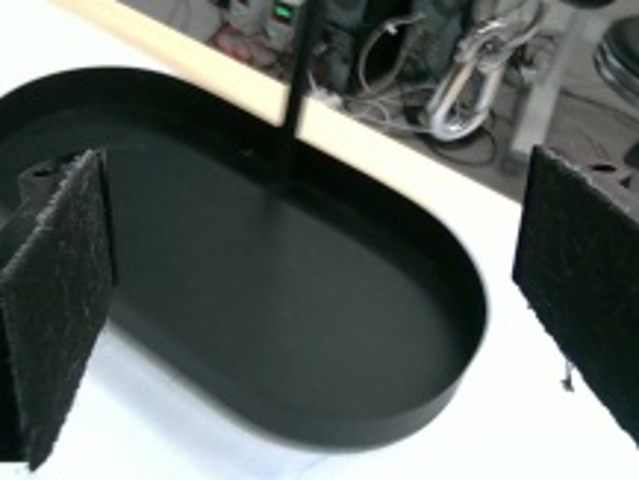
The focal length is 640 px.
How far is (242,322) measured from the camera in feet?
1.029

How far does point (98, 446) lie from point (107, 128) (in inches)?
8.54

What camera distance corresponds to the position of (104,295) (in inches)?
4.24

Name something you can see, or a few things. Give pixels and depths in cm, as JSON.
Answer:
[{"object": "empty tray", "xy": [231, 301], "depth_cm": 32.2}]

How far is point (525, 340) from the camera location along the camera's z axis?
0.343m

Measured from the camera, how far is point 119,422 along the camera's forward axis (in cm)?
26.5

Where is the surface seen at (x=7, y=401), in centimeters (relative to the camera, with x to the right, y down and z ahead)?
(-3.7, 1.9, 7.3)

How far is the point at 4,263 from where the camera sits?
71 millimetres

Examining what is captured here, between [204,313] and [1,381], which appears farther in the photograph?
[204,313]

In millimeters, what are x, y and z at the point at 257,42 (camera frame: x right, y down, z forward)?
(-178, -562, 1801)

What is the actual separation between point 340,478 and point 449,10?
157.9 centimetres

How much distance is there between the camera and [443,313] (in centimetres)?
34.2

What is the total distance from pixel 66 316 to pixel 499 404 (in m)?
0.261

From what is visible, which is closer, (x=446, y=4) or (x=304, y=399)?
(x=304, y=399)

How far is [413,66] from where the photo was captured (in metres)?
1.747

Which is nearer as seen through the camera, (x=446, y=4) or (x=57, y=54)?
(x=57, y=54)

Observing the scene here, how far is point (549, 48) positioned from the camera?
6.636ft

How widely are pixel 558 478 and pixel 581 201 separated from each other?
0.753ft
